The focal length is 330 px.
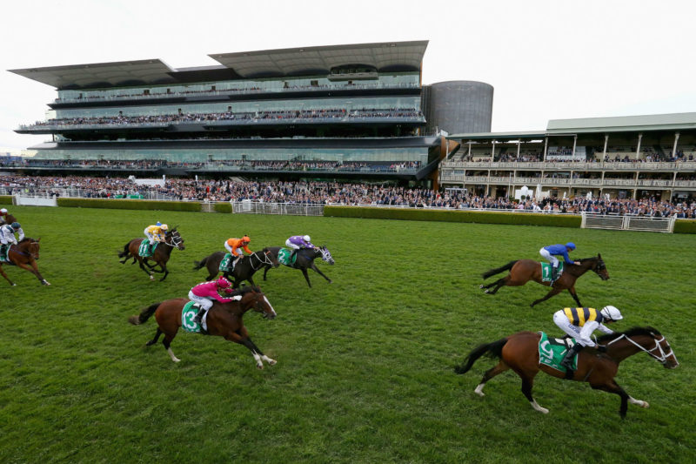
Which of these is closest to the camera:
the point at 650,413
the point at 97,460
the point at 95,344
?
the point at 97,460

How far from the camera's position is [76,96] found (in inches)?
2099

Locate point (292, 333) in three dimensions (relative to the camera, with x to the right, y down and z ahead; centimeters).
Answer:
(-99, 182, 587)

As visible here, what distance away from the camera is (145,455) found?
3338 millimetres

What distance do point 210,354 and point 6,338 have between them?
12.1 feet

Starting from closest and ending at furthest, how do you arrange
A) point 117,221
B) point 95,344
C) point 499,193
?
1. point 95,344
2. point 117,221
3. point 499,193

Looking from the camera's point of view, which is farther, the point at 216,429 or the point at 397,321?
the point at 397,321

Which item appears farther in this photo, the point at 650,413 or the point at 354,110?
the point at 354,110

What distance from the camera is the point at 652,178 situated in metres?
28.7

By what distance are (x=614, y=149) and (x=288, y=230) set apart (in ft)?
113

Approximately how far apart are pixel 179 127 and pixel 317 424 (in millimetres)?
50635

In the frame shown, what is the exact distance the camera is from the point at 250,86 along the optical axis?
1789 inches

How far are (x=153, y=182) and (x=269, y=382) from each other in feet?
137

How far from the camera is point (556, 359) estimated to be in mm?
3836

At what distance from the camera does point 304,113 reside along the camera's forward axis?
41438 millimetres

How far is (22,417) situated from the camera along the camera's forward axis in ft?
12.5

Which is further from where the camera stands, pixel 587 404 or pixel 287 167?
pixel 287 167

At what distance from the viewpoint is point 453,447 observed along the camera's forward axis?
11.3 feet

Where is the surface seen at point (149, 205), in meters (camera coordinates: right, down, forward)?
(-16.08, -2.11, 26.61)

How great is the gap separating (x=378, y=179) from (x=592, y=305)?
103 ft

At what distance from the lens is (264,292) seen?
26.3 ft

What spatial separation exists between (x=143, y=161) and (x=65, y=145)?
15743 millimetres

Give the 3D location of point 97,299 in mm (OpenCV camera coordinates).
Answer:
(-5626, 1502, 7375)
